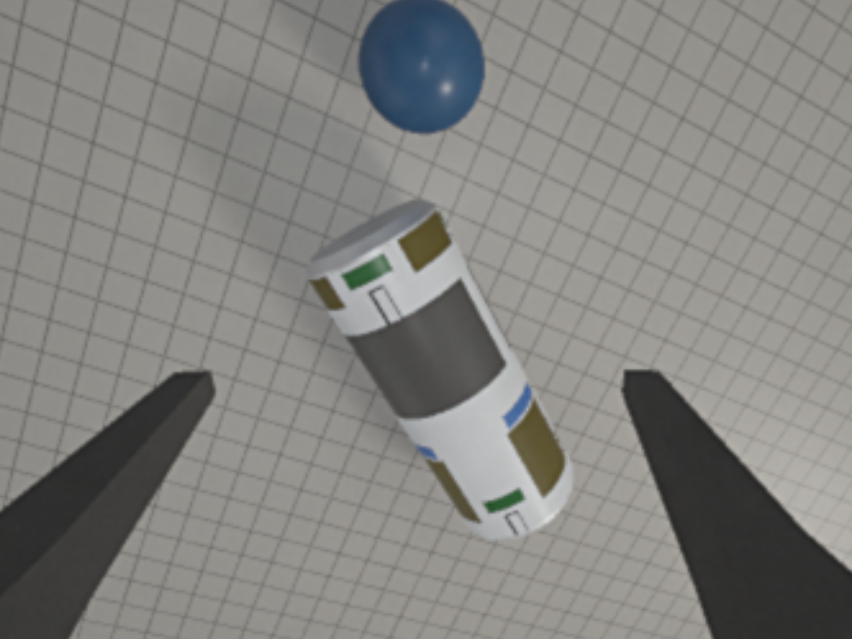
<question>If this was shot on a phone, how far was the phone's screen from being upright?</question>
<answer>72 degrees</answer>
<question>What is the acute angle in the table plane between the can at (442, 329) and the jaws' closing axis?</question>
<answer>63 degrees</answer>
